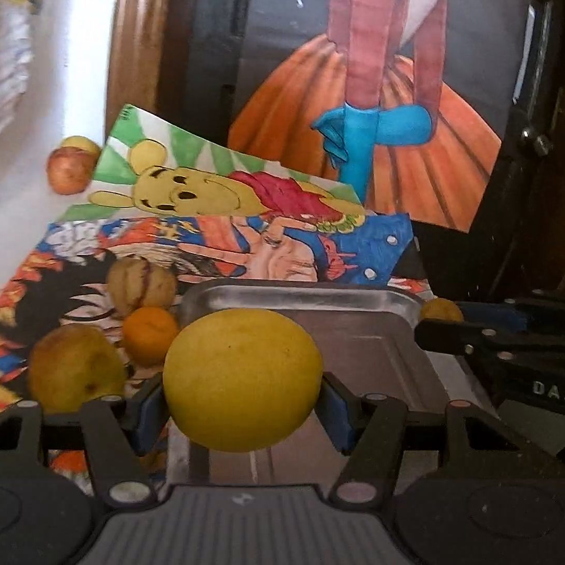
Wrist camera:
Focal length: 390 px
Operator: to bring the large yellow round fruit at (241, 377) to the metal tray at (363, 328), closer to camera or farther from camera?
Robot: farther
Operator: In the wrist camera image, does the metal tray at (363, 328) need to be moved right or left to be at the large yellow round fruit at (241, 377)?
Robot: left
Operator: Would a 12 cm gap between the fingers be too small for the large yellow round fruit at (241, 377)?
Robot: no
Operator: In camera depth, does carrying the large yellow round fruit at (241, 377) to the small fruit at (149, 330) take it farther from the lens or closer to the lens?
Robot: farther
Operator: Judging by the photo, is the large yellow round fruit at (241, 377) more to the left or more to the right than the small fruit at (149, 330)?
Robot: right
